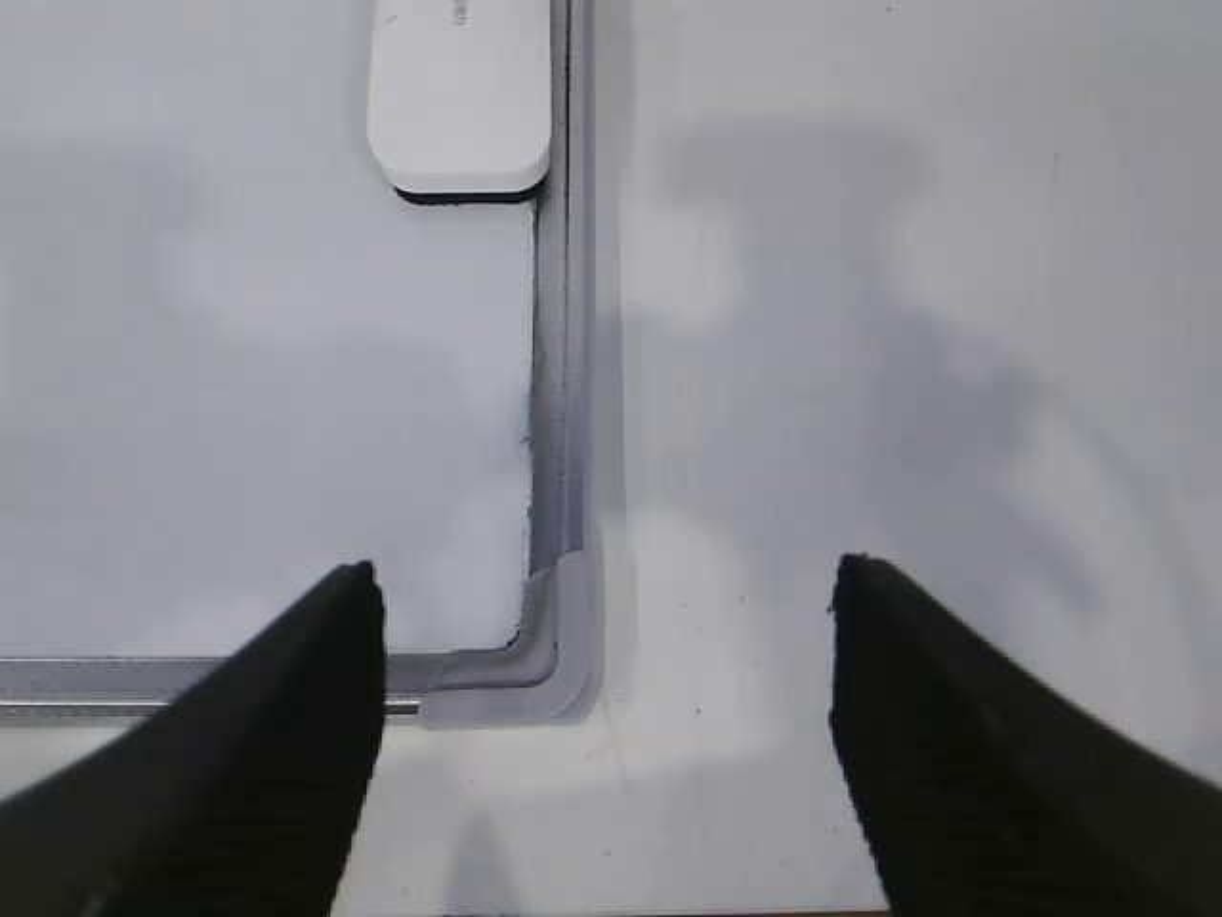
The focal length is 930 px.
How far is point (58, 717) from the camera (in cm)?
26.2
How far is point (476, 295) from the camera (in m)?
0.323
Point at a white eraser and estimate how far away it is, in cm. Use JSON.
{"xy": [461, 67], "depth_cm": 32.0}
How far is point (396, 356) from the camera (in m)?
0.313
